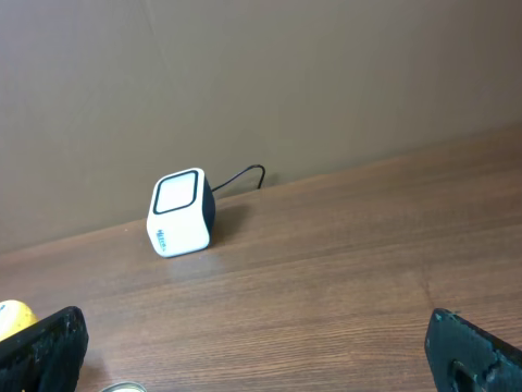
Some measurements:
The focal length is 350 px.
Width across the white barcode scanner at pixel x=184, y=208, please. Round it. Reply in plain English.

Side to side, the width of the white barcode scanner at pixel x=184, y=208 is about 10 cm.

